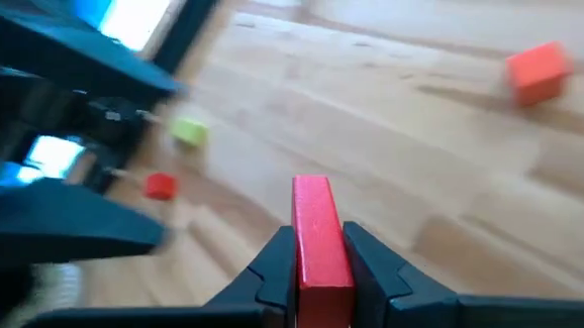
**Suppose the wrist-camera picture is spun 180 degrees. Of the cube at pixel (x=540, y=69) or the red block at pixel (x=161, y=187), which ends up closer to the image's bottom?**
The cube

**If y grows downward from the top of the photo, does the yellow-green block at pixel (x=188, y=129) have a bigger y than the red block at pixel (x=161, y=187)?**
No

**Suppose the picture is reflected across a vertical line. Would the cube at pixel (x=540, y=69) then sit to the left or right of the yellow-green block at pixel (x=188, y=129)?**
Left

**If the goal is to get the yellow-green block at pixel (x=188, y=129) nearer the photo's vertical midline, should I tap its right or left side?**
Left

